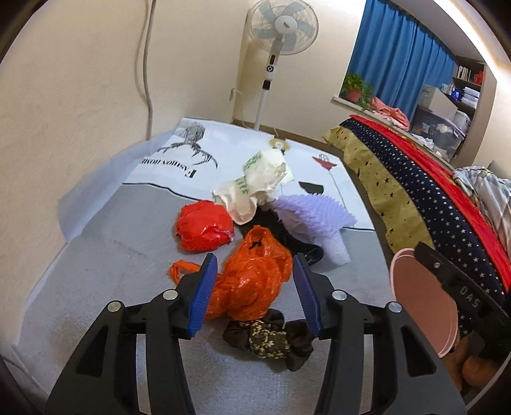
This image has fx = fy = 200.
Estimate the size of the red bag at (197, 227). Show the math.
Physical size ≈ 7.2 cm
Edge pixels: (177, 235), (230, 217)
Size in pixels = sqrt((230 - 177)^2 + (235 - 217)^2) = 56 px
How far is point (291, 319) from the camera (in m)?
0.185
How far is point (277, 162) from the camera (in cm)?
28.2
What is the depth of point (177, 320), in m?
0.063
